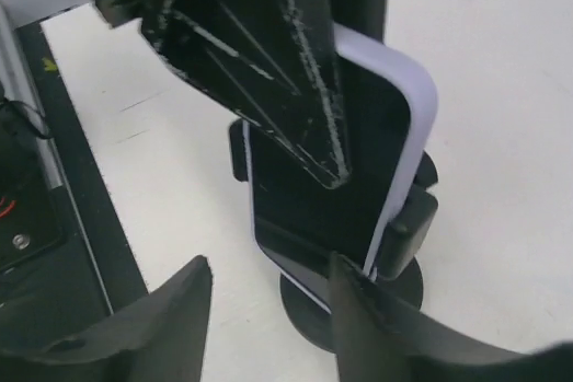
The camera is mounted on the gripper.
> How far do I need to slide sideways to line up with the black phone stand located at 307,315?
2.6 cm to the right
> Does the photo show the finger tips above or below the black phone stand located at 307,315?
above
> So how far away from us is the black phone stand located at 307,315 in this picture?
32.2 cm
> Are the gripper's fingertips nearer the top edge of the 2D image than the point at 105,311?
yes
